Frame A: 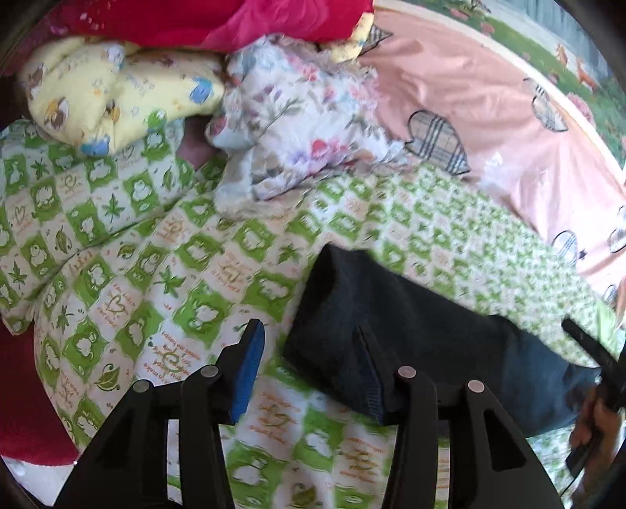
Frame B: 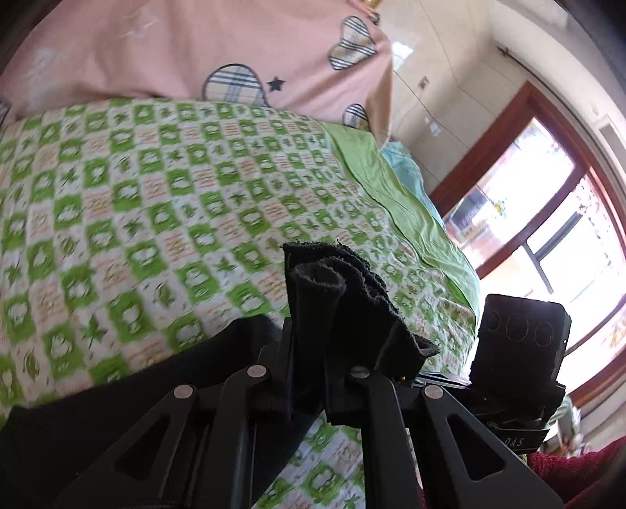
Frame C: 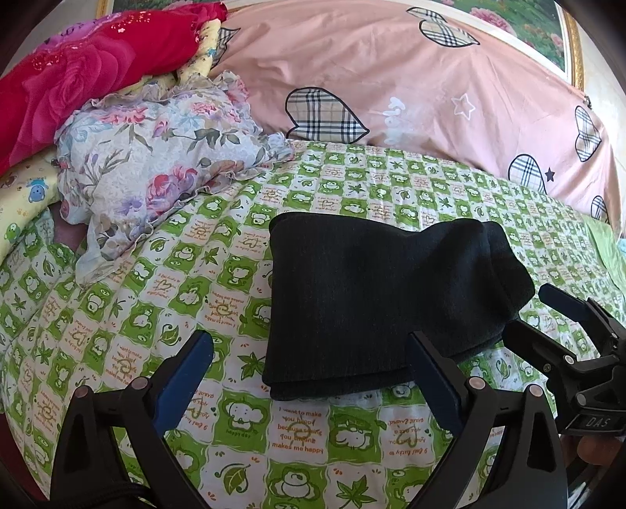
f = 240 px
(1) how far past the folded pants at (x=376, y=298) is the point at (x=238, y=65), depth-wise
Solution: about 213 millimeters
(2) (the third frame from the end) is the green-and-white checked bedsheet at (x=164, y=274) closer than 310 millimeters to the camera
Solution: yes
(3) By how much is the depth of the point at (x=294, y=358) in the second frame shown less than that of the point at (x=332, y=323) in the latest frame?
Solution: 55 millimeters
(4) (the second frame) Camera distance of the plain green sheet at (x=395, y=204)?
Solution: about 602 millimeters
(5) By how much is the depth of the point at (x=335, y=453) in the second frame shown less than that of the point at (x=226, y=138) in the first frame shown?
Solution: 64 millimeters
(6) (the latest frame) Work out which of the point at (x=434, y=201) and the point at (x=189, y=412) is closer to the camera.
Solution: the point at (x=189, y=412)
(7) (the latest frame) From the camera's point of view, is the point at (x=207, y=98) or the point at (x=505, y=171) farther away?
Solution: the point at (x=505, y=171)
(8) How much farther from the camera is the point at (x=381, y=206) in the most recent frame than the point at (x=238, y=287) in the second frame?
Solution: 87 millimeters
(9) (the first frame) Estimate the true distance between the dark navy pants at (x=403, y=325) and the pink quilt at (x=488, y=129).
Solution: about 533 millimeters
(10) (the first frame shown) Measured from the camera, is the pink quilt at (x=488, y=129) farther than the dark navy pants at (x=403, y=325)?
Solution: yes
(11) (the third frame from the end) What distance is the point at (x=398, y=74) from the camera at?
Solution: about 400 millimeters
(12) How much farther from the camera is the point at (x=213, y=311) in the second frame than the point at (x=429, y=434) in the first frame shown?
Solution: 170 millimeters
